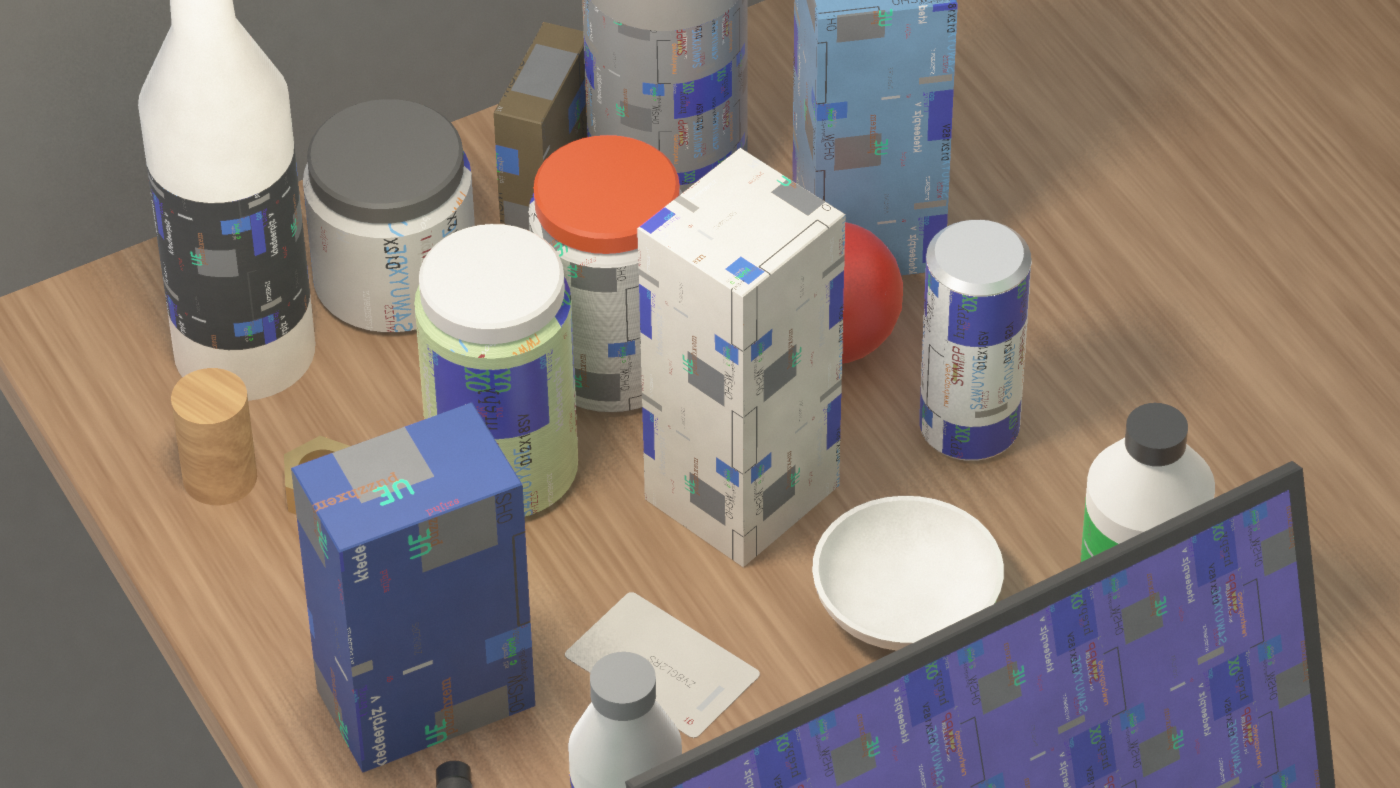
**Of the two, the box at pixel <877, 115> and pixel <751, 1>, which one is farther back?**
pixel <751, 1>

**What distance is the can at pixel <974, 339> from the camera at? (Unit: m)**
2.24 m

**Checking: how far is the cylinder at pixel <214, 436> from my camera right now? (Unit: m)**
2.26 m

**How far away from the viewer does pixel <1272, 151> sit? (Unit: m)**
2.47 m

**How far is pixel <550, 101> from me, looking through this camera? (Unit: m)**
2.38 m

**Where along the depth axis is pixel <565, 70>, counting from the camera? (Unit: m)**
2.39 m

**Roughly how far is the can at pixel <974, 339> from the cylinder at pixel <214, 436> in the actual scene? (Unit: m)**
0.39 m

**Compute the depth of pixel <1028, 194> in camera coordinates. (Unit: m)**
2.45 m

